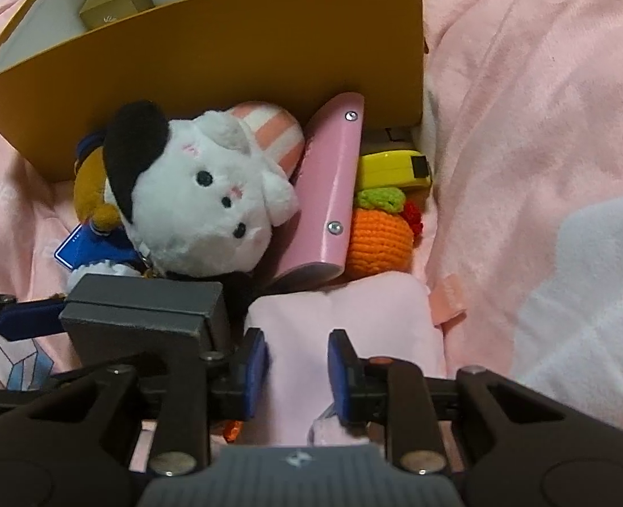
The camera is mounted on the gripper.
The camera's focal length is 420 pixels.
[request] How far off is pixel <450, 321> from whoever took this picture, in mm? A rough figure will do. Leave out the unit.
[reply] 177
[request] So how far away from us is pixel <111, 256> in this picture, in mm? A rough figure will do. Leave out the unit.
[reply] 207
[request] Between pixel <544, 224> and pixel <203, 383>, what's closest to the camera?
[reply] pixel <203, 383>
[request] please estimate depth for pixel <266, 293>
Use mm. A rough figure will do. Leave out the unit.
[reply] 208
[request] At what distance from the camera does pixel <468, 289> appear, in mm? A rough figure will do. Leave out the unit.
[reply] 174
